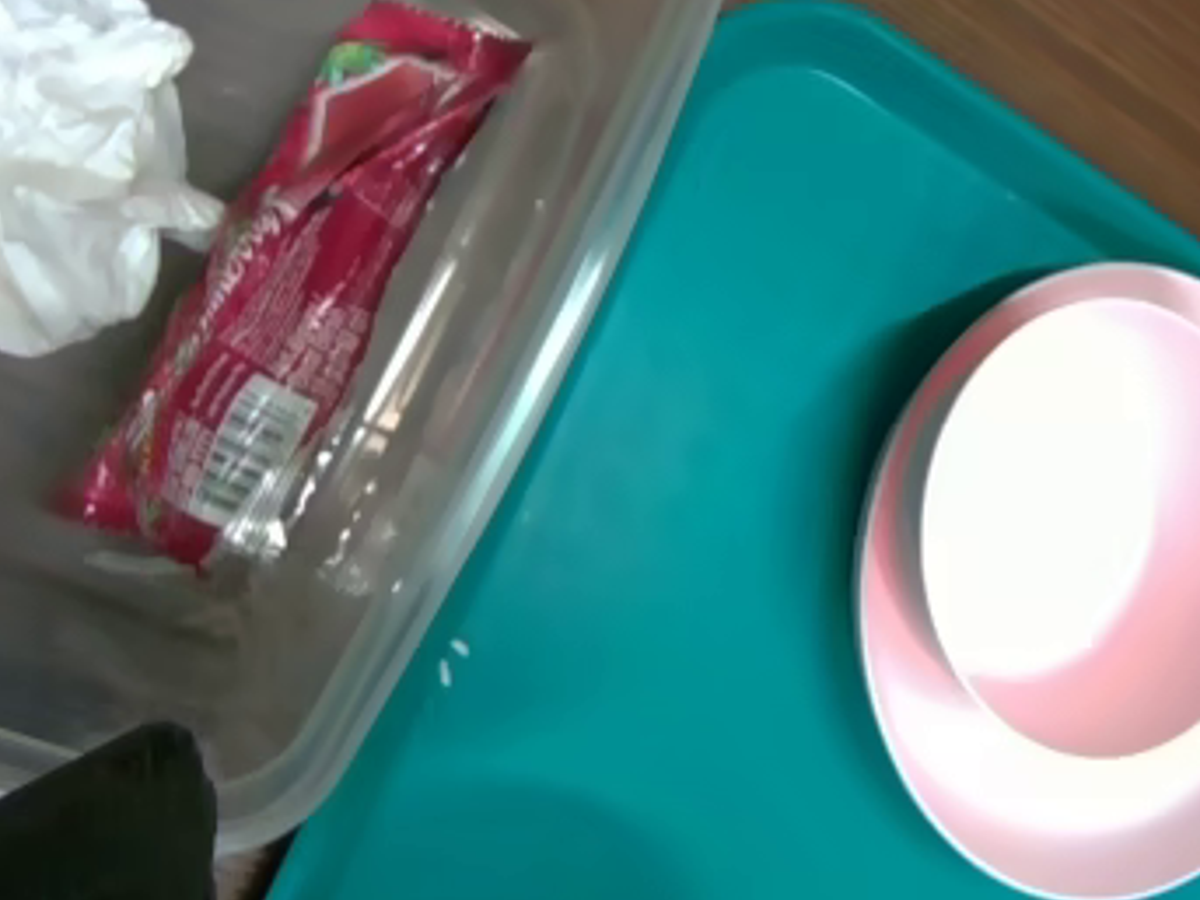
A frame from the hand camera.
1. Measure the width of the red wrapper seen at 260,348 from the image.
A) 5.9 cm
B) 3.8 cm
B
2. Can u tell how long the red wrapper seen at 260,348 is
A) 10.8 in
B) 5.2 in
B
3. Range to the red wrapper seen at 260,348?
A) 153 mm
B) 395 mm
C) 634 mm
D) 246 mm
D
